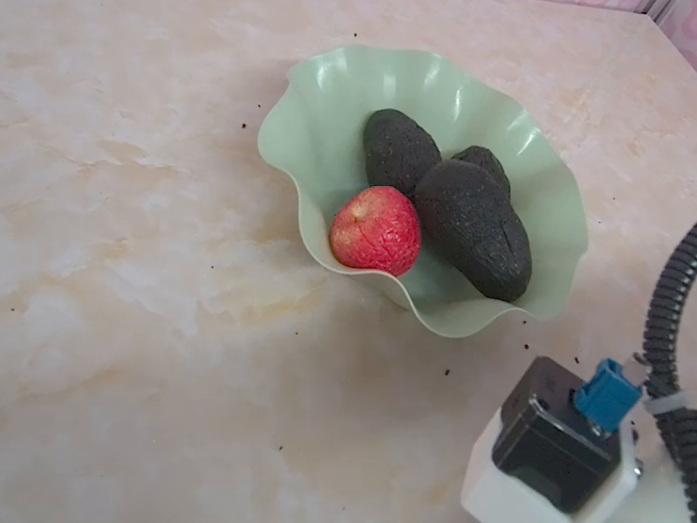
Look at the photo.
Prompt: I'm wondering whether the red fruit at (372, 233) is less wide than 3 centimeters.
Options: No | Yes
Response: No

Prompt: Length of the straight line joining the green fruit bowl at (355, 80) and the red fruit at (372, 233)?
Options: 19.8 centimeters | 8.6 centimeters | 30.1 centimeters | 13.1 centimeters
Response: 13.1 centimeters

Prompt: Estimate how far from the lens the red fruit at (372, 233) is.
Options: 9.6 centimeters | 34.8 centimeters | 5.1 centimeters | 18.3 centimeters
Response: 34.8 centimeters

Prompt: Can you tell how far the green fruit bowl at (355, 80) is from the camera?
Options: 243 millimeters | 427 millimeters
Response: 427 millimeters

